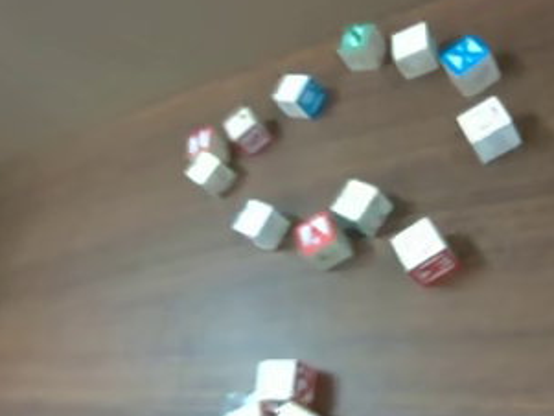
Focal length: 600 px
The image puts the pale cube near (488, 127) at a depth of 41.7 cm.
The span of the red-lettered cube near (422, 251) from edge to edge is 3.1 cm.
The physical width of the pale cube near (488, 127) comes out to 3.0 cm.
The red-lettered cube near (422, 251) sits 40.1 cm from the camera.
